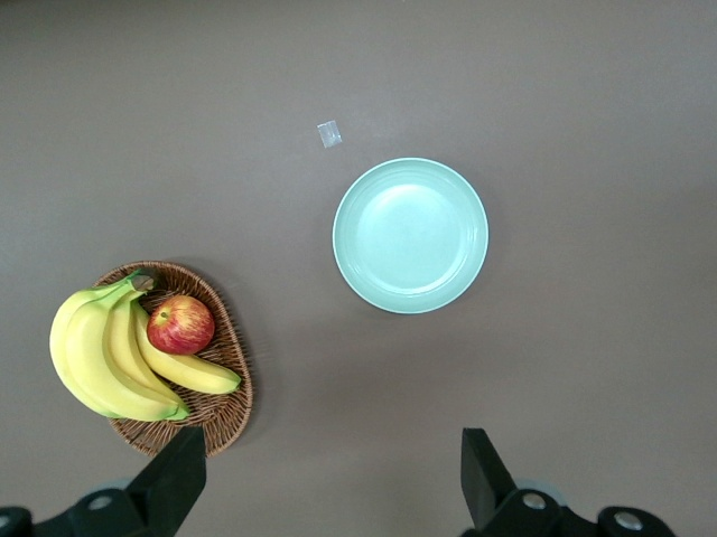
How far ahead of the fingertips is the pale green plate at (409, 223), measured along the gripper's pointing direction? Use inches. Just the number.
16.3
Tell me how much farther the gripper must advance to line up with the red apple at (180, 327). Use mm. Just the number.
355
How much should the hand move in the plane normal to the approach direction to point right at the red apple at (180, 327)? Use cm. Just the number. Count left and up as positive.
(+20.8, -3.4)
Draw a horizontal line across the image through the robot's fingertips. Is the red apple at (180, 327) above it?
yes
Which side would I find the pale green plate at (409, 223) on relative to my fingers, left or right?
right
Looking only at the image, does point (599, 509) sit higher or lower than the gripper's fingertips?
lower
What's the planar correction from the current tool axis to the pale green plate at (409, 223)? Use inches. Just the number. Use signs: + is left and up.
(-2.8, +3.6)
